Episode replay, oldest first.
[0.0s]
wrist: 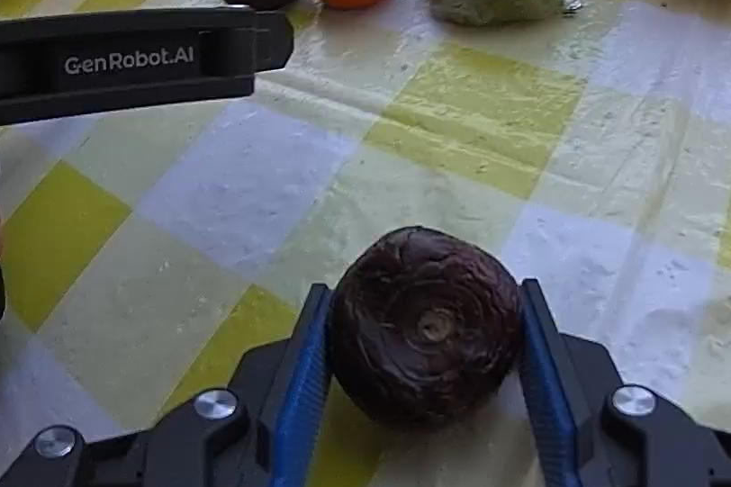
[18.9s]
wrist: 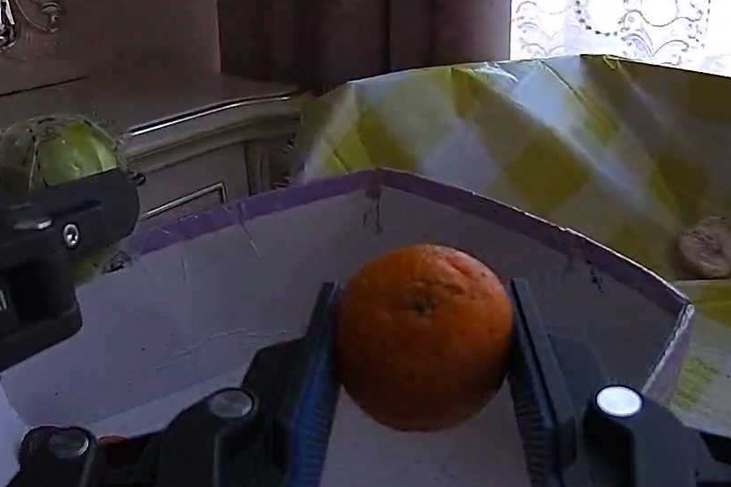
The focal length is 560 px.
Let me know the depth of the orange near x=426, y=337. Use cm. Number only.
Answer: 9.5
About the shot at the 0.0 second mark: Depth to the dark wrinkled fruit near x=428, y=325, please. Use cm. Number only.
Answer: 10.5
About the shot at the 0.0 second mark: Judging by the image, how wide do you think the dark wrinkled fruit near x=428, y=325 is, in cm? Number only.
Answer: 4.1
